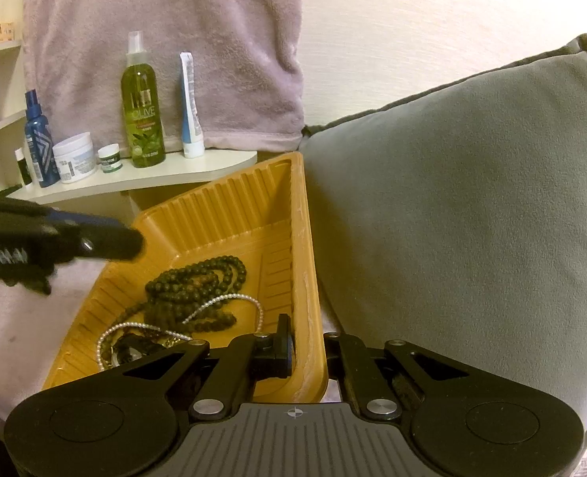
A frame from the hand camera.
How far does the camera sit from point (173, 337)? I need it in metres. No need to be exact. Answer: Maybe 0.22 m.
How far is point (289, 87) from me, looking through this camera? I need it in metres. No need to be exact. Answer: Roughly 0.35 m from the viewpoint.
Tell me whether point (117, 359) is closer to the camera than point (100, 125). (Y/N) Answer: Y
